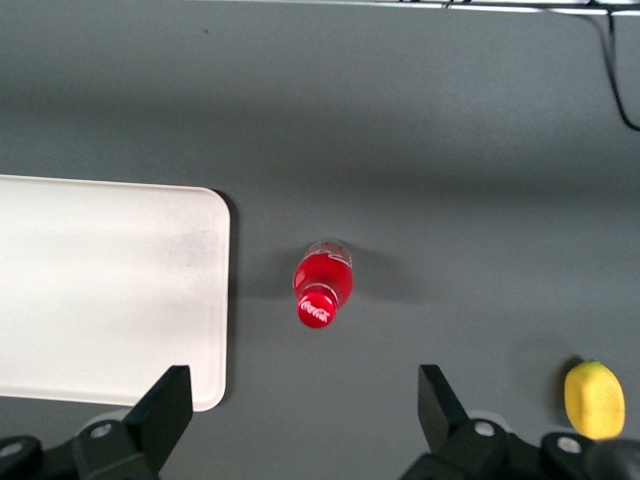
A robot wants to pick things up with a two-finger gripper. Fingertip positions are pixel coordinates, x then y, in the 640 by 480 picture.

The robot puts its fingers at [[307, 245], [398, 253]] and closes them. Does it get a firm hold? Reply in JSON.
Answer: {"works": false, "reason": "misses"}

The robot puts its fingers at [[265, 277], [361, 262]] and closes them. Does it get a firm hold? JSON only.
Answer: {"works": false, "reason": "slips"}

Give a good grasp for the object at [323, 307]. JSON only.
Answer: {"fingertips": [[292, 268], [349, 320]]}

